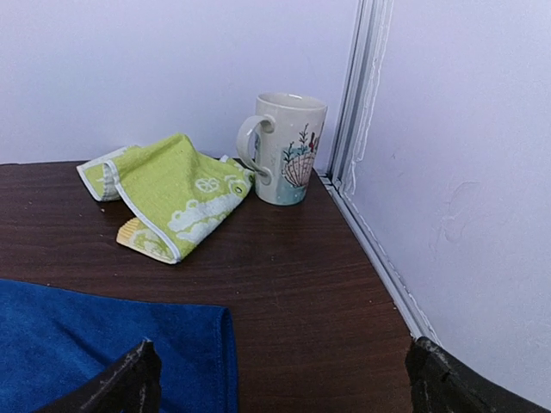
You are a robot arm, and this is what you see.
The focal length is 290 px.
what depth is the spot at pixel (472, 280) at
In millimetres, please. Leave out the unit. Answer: 246
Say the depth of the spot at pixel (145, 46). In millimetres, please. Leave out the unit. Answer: 377
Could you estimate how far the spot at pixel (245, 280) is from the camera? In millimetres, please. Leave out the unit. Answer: 279
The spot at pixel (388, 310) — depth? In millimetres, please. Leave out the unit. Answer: 263
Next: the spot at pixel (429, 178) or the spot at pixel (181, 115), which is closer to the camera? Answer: spot at pixel (429, 178)
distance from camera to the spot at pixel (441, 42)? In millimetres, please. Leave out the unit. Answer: 273
